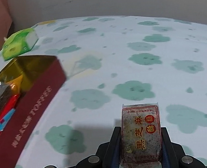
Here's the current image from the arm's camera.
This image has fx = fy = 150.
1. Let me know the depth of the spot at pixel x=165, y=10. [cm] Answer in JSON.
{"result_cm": 94.3}
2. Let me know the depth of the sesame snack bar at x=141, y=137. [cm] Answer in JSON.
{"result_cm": 9.6}
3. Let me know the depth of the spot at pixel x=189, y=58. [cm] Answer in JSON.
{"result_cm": 25.3}
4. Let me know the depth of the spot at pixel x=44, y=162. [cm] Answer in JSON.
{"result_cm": 14.8}
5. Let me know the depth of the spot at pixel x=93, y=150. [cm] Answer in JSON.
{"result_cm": 15.4}
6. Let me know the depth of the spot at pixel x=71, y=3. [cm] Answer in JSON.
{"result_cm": 125.0}
